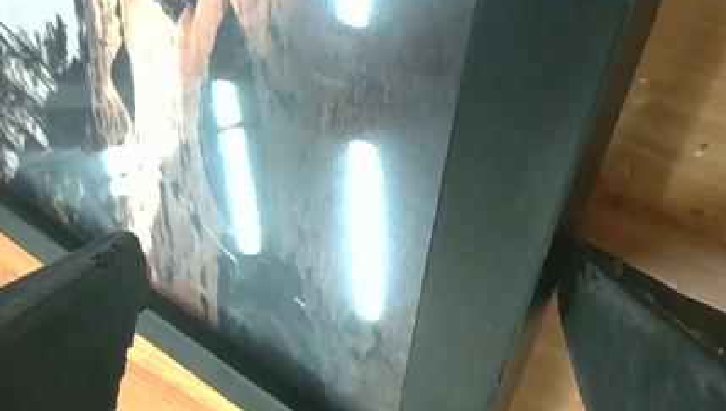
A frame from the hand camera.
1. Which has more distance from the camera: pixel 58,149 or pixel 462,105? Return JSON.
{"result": "pixel 58,149"}
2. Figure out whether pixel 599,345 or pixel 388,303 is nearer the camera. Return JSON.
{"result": "pixel 599,345"}
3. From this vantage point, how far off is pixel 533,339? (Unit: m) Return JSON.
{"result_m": 0.157}
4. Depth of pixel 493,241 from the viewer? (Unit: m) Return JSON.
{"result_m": 0.136}
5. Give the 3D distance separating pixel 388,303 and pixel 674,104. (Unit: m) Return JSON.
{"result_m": 0.080}
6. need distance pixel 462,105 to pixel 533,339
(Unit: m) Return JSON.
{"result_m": 0.058}
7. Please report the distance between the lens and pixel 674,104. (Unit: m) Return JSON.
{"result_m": 0.116}
